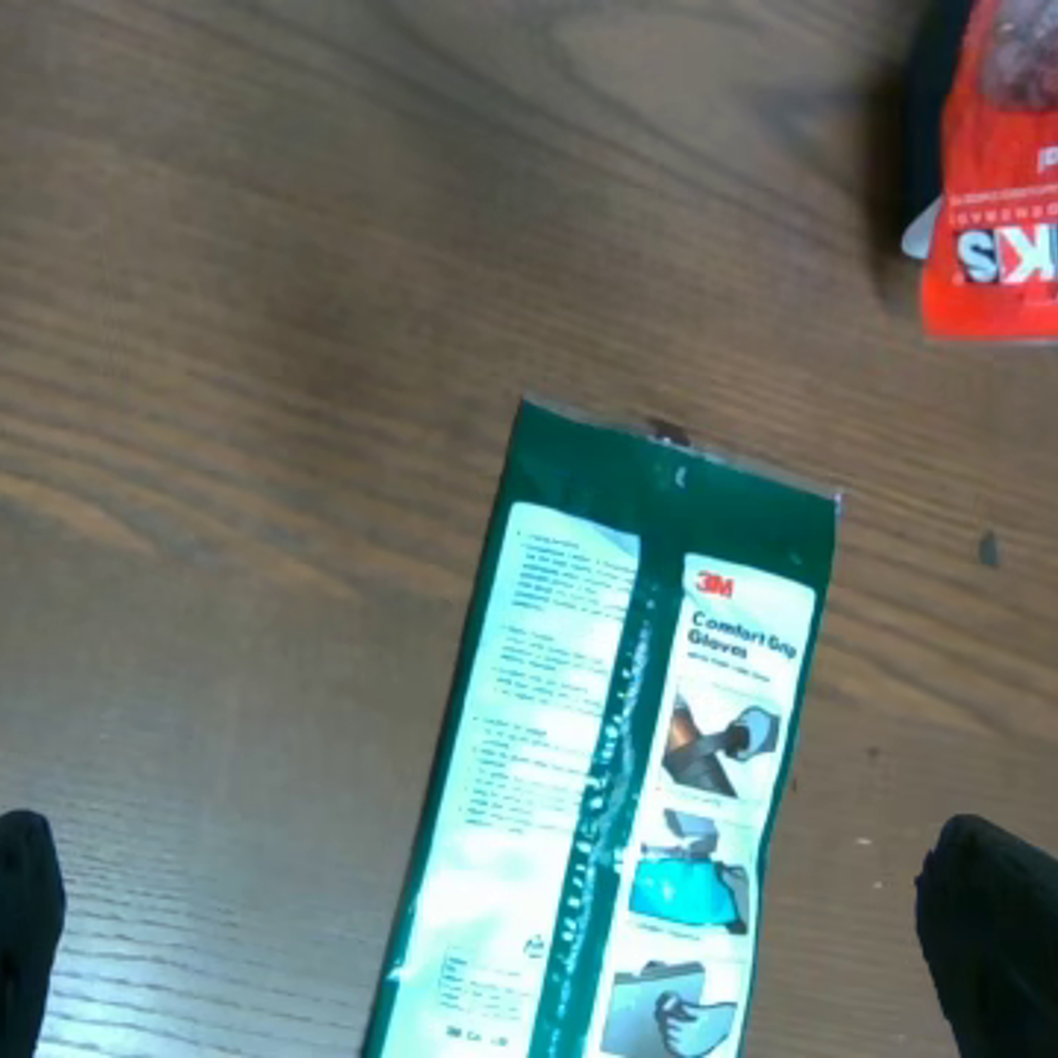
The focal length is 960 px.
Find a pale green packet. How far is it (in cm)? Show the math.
Position in the image: (609, 774)
Endpoints: (444, 727), (775, 806)
Span in pixels = √((775 - 444)² + (806 - 727)²) = 340 px
Real span ≈ 13.1 cm
Depth = focal length × real span / span in pixels = 960 × 13.1 / 340 = 37.0 cm
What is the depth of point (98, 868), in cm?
32.0
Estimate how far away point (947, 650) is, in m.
0.405
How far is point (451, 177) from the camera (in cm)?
38.4
